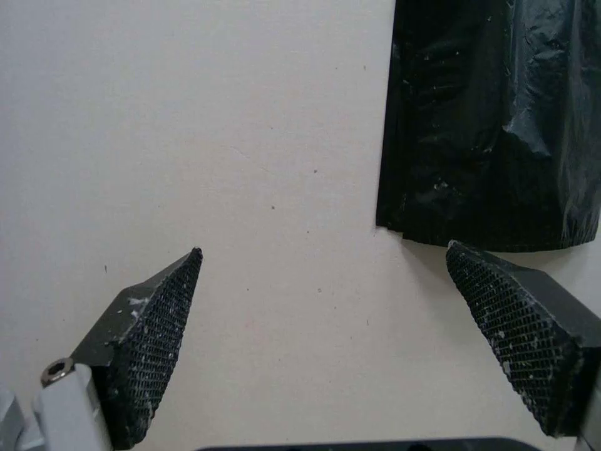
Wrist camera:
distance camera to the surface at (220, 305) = 475 mm
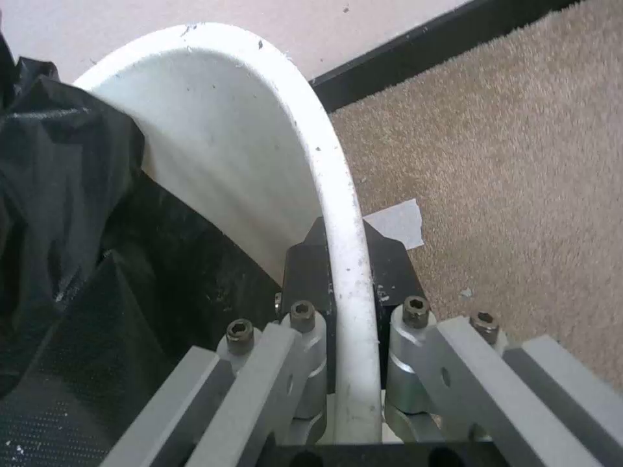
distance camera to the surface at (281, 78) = 129 mm
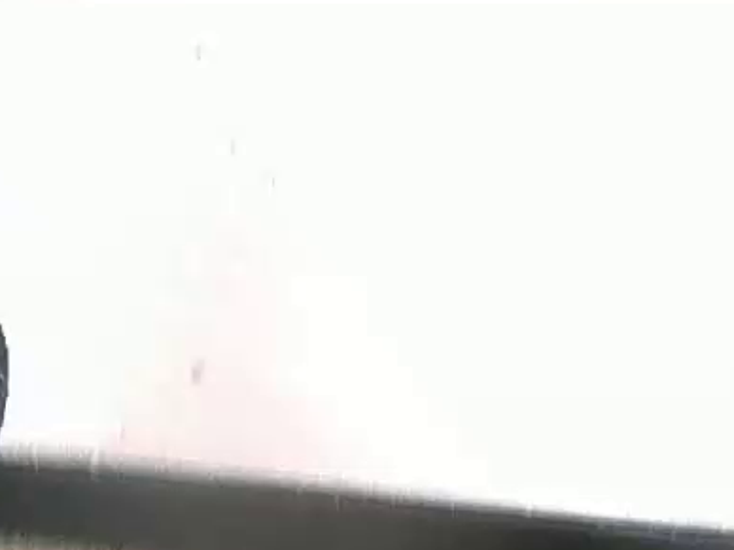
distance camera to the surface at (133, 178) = 523 mm
